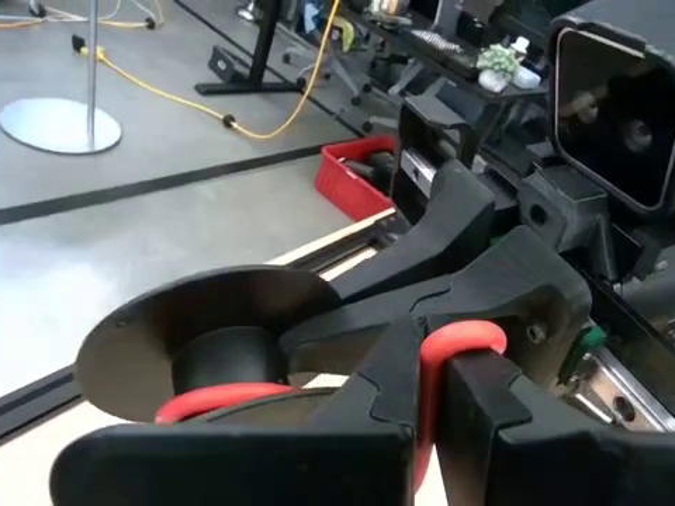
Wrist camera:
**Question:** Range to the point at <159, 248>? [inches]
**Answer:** Approximately 59.4 inches

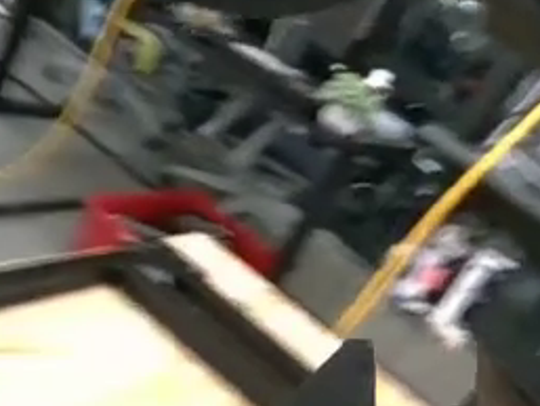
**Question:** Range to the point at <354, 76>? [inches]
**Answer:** Approximately 70.0 inches

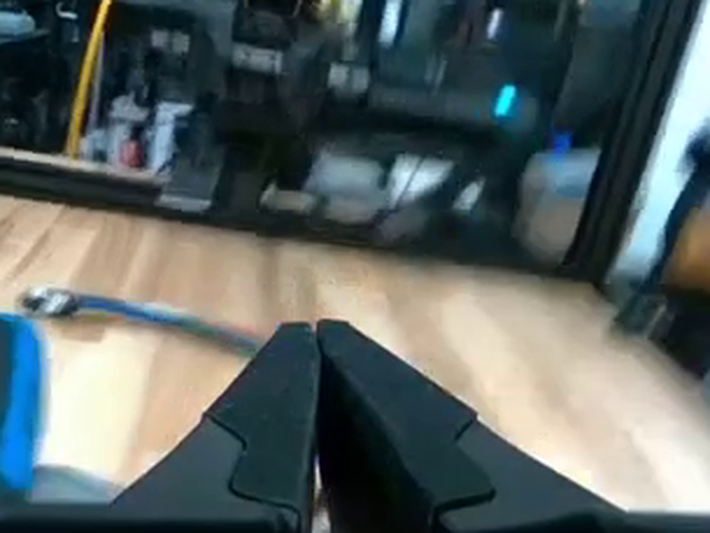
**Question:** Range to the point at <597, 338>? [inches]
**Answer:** Approximately 27.7 inches

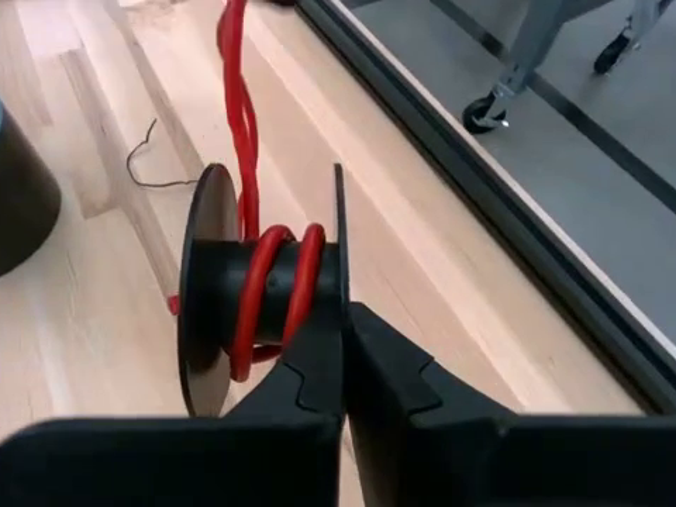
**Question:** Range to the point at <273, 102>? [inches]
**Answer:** Approximately 13.7 inches

